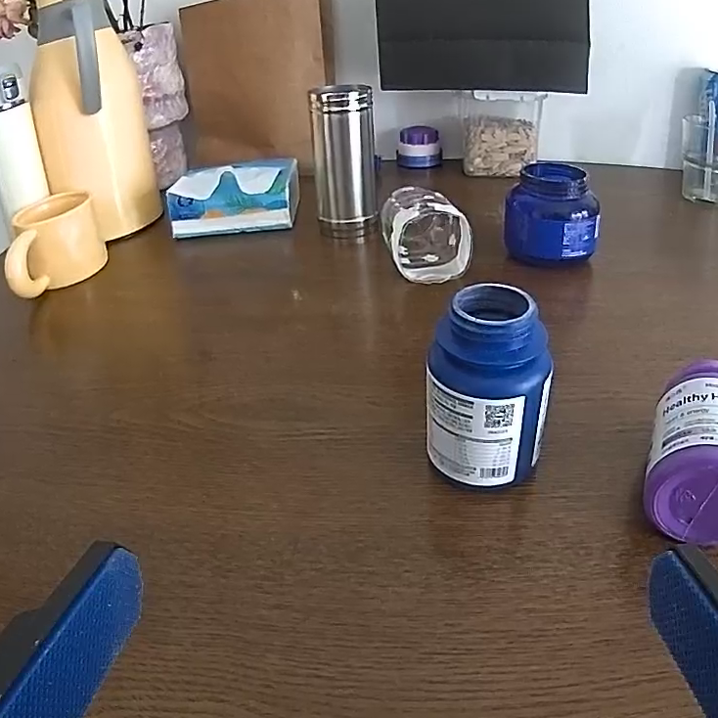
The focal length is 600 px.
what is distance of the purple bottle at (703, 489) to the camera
Estimated at 25.0 cm.

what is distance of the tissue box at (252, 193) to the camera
Estimated at 55.9 cm.

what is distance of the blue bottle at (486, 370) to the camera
Estimated at 27.1 cm.

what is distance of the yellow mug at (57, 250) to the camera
Estimated at 51.8 cm.

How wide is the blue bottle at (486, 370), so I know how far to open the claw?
Probably around 5.9 cm.

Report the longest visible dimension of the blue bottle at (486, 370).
About 10.3 cm, I think.

